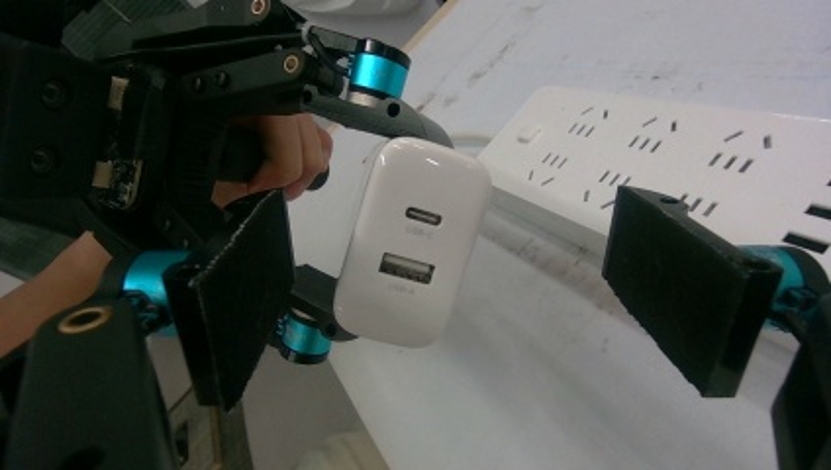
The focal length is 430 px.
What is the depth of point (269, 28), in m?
0.124
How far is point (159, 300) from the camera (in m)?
0.071
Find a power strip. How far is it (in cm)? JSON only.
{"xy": [739, 161], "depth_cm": 18.5}
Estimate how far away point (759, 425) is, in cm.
15.4
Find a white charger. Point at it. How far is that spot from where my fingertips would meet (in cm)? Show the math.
Where the fingertips would meet: pixel (448, 259), depth ≈ 11.2 cm
White charger: pixel (428, 185), depth ≈ 9.4 cm
Ahead = object depth - fingertip depth = 9.4 - 11.2 = -1.8 cm
Right of the fingertips ≈ -0.6 cm
Down from the fingertips ≈ -1.7 cm
Total distance = sqrt(ahead^2 + right^2 + down^2) = sqrt((-1.8)^2 + (-0.6)^2 + (-1.7)^2) = 2.5 cm
